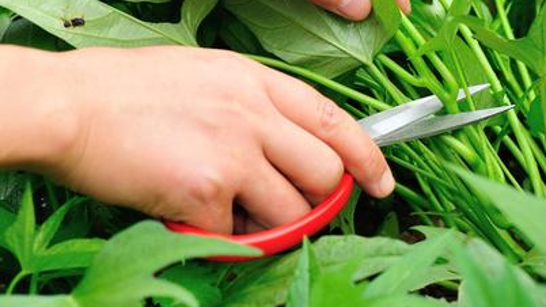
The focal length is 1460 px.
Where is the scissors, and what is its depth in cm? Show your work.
Pixel: (330, 207)
Endpoints: (211, 258), (488, 84)
Apparent span = √((488 − 211)² + (258 − 84)²) = 327 px
Actual span ≈ 16.0 cm
Depth = focal length × actual span ÷ apparent span = 1460 × 16.0 ÷ 327 = 71.4 cm
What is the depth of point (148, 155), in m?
0.63
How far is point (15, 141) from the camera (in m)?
0.62
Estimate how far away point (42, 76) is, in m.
0.63
